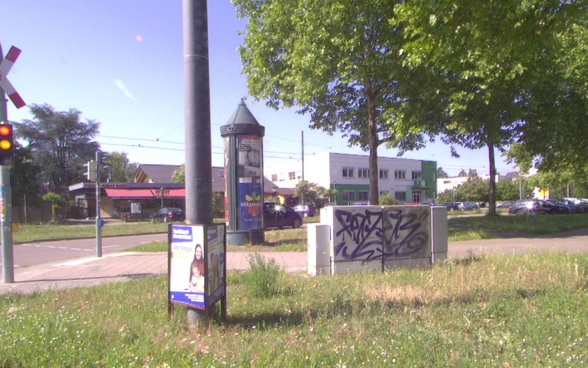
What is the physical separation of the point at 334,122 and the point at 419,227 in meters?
17.8

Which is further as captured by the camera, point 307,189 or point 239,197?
point 307,189

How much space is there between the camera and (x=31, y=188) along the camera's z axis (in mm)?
40090

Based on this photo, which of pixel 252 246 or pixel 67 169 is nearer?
pixel 252 246

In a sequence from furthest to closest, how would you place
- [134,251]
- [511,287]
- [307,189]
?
[307,189]
[134,251]
[511,287]

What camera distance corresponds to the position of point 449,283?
6.74 m

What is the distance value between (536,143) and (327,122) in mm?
11513

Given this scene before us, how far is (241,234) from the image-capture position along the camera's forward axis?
15.3 m

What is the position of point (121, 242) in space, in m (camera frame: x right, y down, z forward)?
(-7.33, 2.39, 17.51)

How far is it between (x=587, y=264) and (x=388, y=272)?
433 centimetres

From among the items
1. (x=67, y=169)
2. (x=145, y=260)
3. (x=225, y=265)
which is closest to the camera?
(x=225, y=265)

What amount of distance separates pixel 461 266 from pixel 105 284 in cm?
758

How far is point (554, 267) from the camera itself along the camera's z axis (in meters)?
8.56

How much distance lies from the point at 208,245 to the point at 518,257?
850 centimetres

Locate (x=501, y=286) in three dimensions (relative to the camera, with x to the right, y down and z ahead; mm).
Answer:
(3374, 1598, 6559)

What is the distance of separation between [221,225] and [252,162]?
10.7 meters

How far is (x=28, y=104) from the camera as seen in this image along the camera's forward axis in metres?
8.72

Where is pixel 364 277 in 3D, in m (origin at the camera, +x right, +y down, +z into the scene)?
(1.31, 1.65, 7.47)

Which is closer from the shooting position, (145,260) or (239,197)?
(145,260)

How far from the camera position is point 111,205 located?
156 feet

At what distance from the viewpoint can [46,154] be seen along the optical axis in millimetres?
66748

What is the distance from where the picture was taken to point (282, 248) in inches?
586

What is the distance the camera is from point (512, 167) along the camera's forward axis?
3694cm
